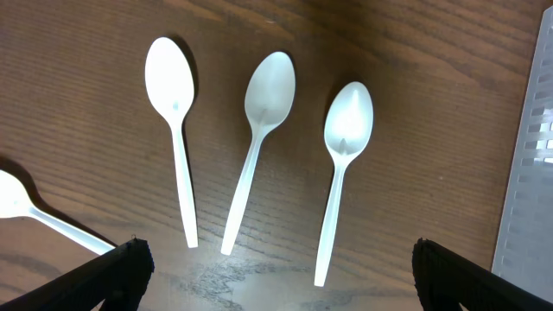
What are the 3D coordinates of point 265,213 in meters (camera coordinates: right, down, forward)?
(-0.011, 0.048, 0.234)

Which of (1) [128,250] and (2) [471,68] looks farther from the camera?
(2) [471,68]

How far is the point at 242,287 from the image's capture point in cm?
23.4

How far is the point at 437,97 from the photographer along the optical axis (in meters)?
0.235

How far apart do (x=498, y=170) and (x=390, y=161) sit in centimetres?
9.4

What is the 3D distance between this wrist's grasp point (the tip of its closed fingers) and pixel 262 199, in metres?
0.139

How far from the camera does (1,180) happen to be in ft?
0.734

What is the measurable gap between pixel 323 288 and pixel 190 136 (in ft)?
0.554

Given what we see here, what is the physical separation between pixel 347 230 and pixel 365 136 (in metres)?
0.079

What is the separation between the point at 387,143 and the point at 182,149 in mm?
170

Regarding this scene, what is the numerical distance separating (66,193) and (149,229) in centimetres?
7.4

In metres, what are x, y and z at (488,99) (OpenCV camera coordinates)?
(0.178, -0.048, 0.236)

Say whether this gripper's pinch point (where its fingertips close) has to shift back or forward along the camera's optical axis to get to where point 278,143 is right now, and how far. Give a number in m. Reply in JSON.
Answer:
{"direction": "forward", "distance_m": 0.138}

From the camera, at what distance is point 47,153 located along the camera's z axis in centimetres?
23.0

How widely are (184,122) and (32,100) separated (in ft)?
0.417

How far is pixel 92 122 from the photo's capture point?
0.756 feet

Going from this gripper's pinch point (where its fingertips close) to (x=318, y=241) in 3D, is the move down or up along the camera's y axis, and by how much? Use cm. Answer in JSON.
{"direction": "down", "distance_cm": 3.8}

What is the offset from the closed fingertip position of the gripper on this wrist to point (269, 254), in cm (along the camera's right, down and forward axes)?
(-0.7, 4.8, 13.9)

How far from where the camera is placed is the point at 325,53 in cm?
23.3

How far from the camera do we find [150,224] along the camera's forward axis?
0.232 m

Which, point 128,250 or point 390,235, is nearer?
point 128,250

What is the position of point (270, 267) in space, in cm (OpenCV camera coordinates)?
(-0.7, 9.3, 23.4)

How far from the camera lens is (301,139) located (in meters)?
0.233

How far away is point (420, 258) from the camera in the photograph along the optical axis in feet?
0.297
